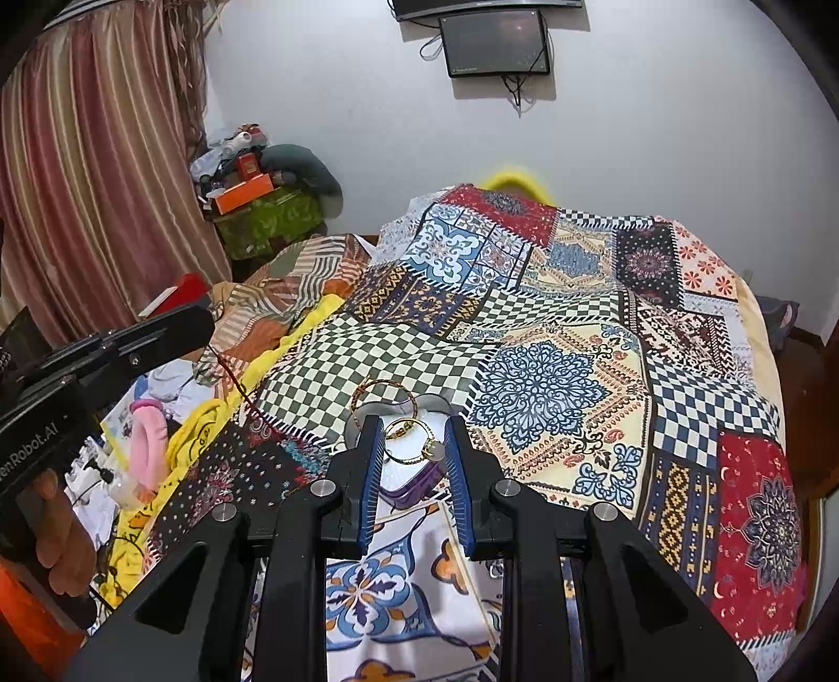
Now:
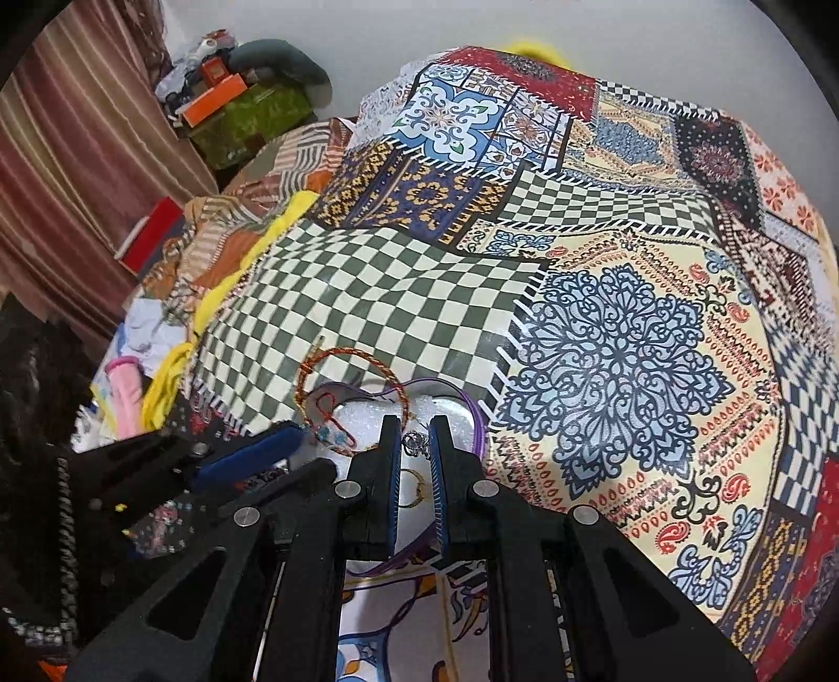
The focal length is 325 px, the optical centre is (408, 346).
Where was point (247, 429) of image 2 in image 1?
[310, 433]
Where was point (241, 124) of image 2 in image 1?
[263, 221]
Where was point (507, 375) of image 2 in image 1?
[474, 398]
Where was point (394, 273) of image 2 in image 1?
[409, 350]
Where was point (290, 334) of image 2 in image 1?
[344, 379]
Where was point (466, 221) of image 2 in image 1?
[452, 323]
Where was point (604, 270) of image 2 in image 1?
[532, 344]
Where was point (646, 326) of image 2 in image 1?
[554, 369]
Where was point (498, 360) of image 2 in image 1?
[469, 391]
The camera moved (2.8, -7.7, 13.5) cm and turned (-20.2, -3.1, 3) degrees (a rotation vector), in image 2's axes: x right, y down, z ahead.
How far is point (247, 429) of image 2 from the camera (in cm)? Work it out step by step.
Same point in image 1: (310, 433)
Lens distortion: too large to triangulate
Depth ≈ 19.6 cm
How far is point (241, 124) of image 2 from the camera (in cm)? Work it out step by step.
Same point in image 1: (263, 221)
Lens distortion: too large to triangulate
Depth ≈ 95.4 cm
